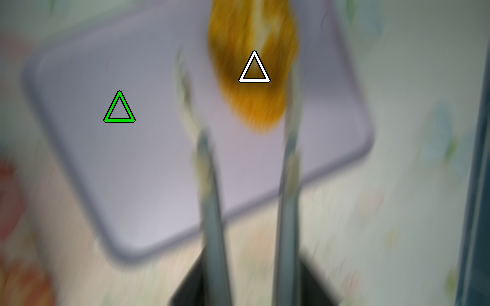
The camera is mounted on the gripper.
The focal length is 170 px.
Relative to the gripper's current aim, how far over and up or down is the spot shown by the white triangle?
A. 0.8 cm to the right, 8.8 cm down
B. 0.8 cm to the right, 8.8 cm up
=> B. 0.8 cm to the right, 8.8 cm up
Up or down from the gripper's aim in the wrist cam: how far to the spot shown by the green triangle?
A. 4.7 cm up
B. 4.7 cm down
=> A. 4.7 cm up
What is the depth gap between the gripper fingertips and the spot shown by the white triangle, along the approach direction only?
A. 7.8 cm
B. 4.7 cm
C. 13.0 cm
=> C. 13.0 cm
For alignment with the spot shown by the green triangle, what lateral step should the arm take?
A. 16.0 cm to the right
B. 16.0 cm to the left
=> B. 16.0 cm to the left
